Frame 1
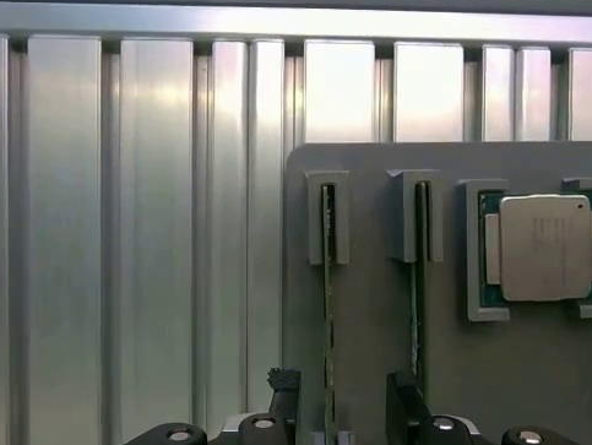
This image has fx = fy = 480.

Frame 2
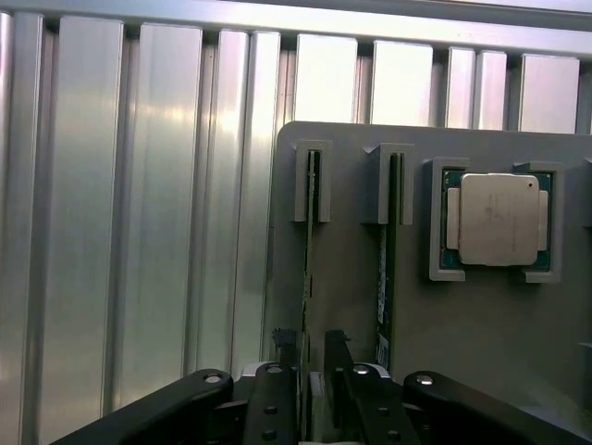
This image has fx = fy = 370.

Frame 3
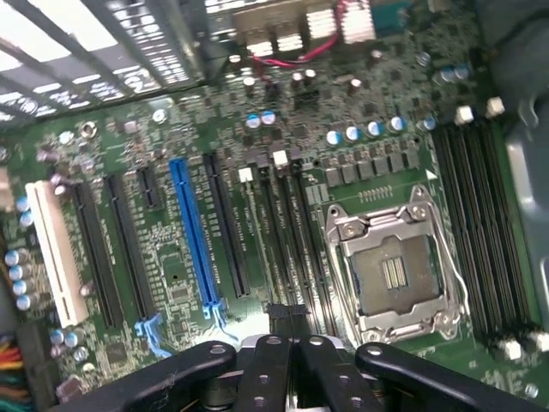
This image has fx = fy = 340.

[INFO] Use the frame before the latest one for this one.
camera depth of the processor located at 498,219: 16.8 centimetres
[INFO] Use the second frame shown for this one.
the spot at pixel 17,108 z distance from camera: 18.0 centimetres
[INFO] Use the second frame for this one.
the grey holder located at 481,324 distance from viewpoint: 18.2 centimetres
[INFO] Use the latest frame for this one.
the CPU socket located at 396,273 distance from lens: 21.6 centimetres
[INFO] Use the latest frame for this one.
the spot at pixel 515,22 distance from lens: 19.0 centimetres
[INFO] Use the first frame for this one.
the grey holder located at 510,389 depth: 20.1 centimetres
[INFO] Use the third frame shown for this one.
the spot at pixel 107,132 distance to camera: 20.9 centimetres
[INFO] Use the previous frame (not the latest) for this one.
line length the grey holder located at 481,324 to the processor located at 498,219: 5.4 centimetres
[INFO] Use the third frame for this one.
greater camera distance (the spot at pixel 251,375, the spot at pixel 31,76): the spot at pixel 31,76
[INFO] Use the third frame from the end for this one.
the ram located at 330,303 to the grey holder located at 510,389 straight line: 9.0 centimetres
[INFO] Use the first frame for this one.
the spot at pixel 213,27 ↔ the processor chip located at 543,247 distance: 16.7 centimetres
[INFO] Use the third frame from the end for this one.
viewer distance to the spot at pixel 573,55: 21.0 centimetres
